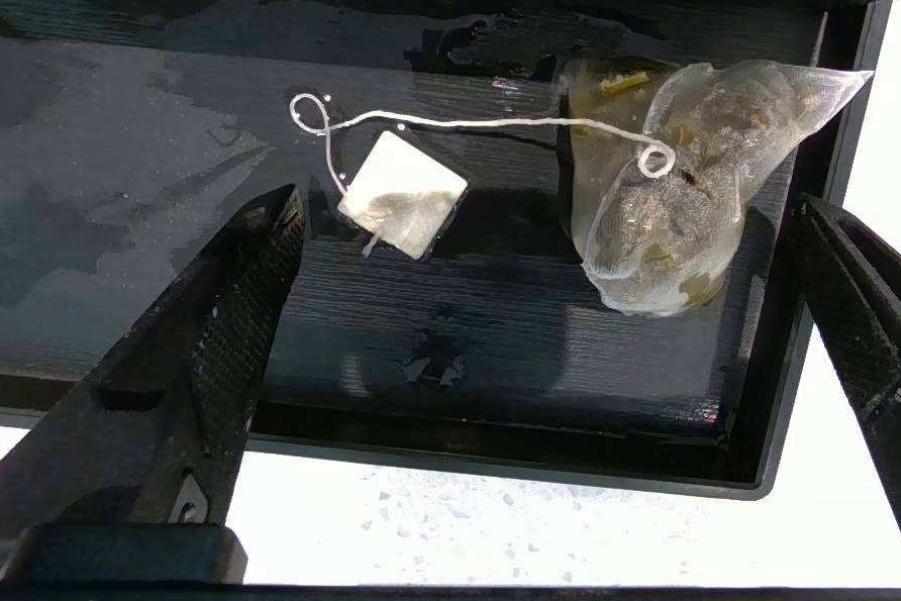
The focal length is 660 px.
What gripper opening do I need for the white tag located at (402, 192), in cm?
roughly 2.2 centimeters

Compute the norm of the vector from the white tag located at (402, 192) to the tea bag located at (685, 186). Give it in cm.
I get 6.0 centimeters.

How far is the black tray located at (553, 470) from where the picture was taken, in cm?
It's 15.4 centimeters away.

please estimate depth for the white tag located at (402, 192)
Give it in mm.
144 millimeters, roughly.

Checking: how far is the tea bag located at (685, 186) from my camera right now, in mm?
Approximately 119 millimeters.

